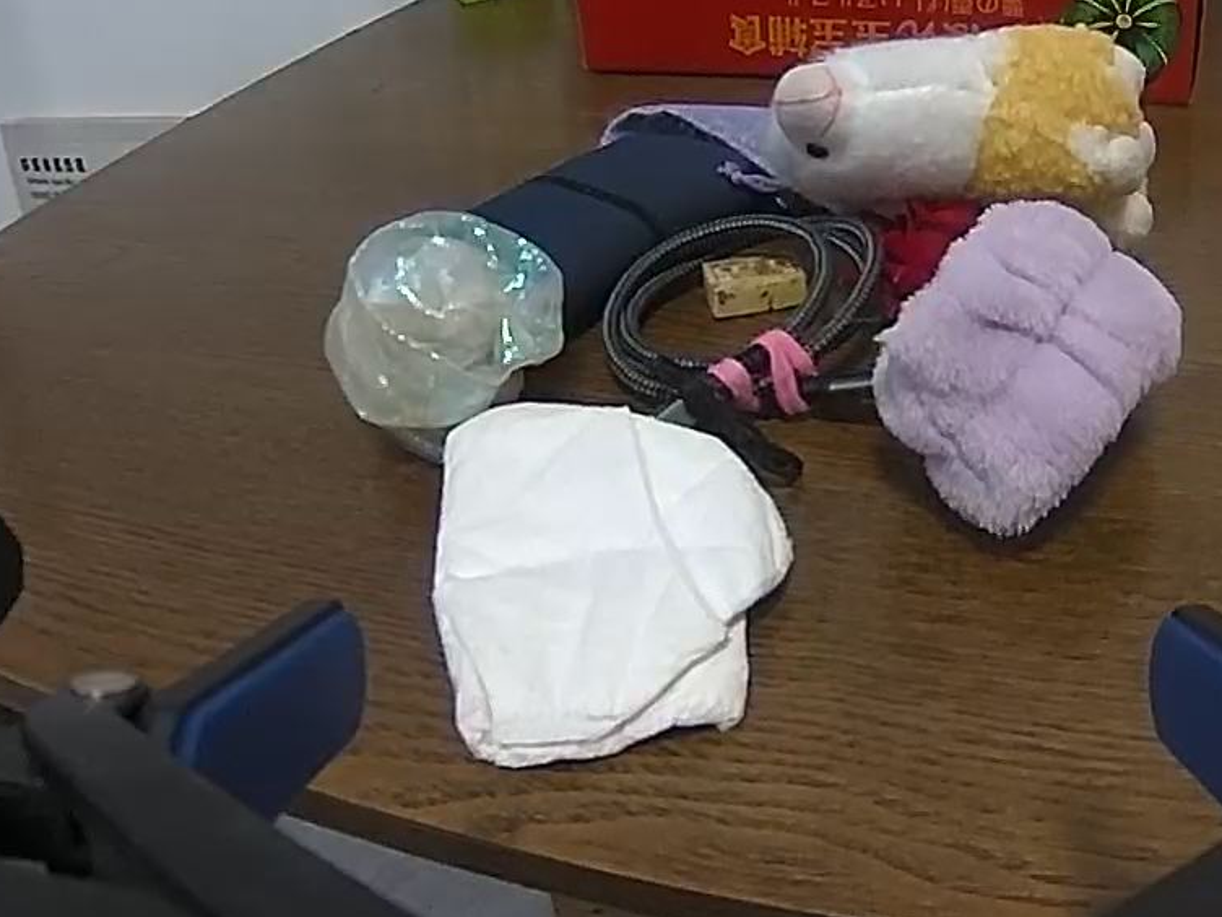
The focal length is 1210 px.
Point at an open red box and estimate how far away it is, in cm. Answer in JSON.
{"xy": [889, 0], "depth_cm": 58.3}
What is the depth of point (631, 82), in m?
0.635
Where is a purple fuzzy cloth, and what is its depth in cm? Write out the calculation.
Pixel: (1027, 358)
Opposite edges: (924, 284), (1112, 442)
Apparent span = sqrt((1112 - 924)^2 + (442 - 284)^2) = 246 px
Real span: about 5.5 cm
Depth = focal length * real span / apparent span = 1210 * 5.5 / 246 = 27.1 cm
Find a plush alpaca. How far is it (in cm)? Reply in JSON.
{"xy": [970, 130], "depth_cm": 35.0}
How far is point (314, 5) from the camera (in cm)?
109.0
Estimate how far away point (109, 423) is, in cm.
35.4
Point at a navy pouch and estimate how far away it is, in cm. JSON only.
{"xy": [621, 195], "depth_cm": 41.4}
